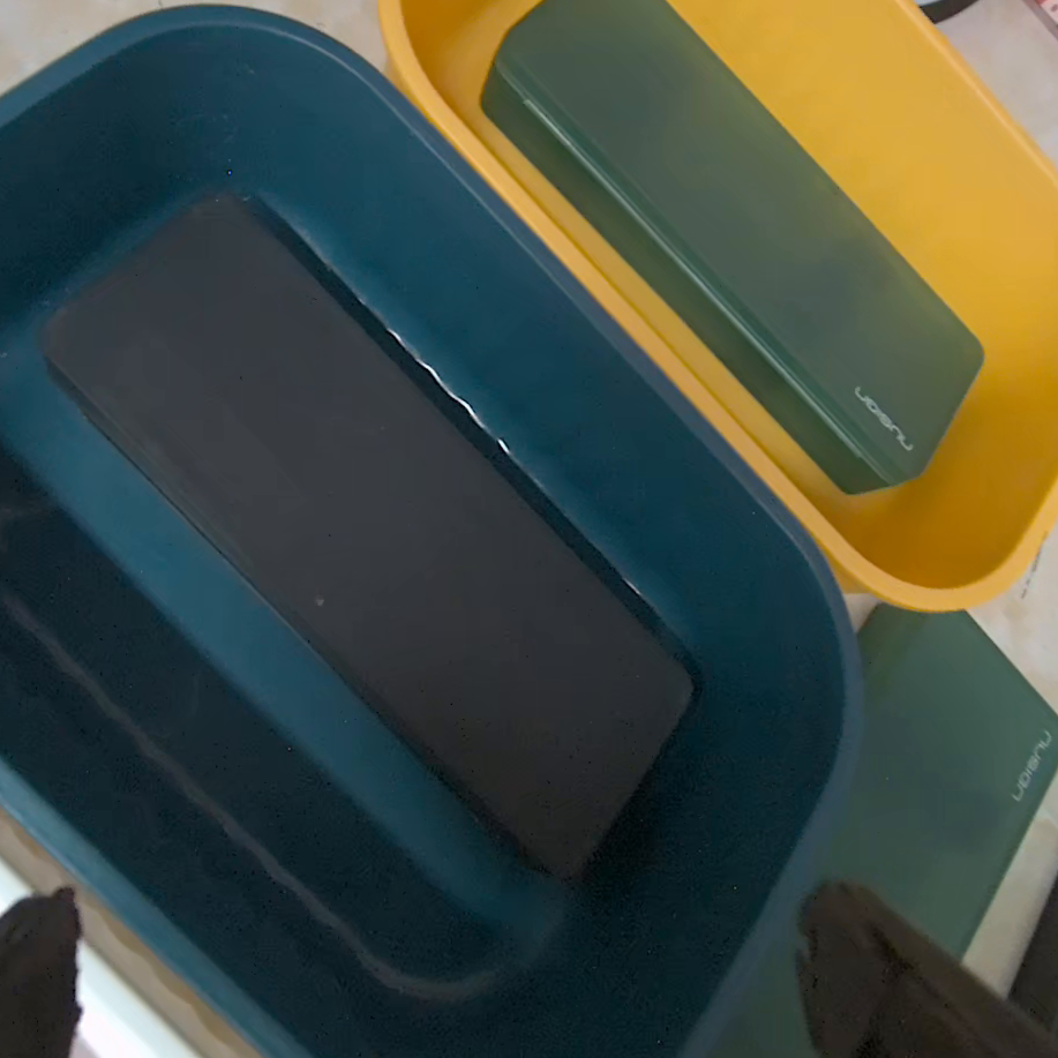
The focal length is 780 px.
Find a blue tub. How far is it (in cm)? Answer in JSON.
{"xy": [482, 1006], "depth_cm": 21.4}
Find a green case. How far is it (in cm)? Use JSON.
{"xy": [614, 98], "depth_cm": 26.2}
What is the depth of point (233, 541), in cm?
19.9
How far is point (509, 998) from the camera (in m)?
0.21
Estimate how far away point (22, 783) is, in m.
0.14
